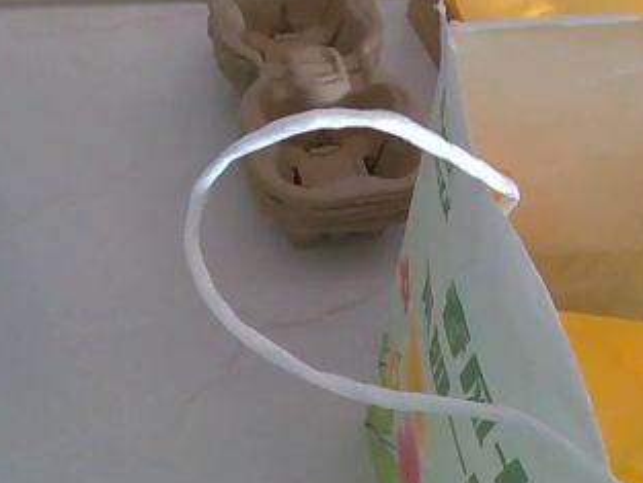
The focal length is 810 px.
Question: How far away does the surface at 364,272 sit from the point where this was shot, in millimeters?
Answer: roughly 482 millimeters

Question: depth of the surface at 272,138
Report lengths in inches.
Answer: roughly 6.7 inches

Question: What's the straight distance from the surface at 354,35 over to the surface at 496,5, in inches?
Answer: roughly 4.2 inches

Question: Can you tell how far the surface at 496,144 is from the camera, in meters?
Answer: roughly 0.264 meters

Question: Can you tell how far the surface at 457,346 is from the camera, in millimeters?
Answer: roughly 216 millimeters

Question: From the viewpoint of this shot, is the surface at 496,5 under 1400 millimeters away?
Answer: yes

